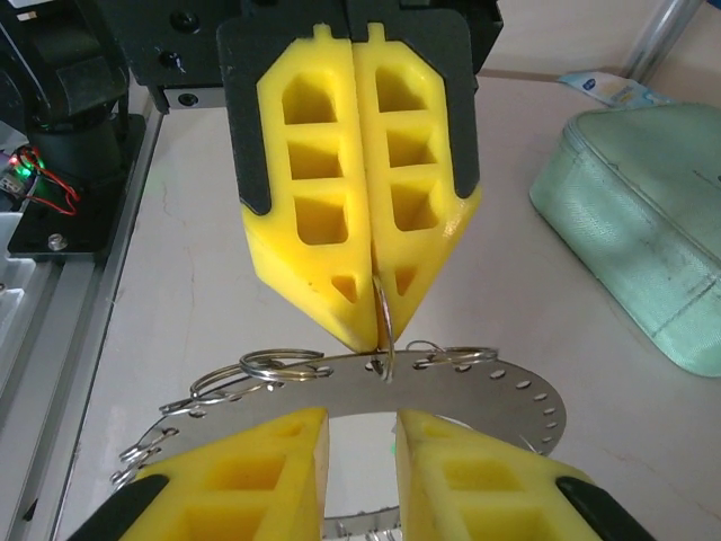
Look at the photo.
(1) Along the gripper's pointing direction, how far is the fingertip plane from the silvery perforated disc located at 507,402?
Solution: 2 cm
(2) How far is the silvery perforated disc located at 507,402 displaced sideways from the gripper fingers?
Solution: 4 cm to the right
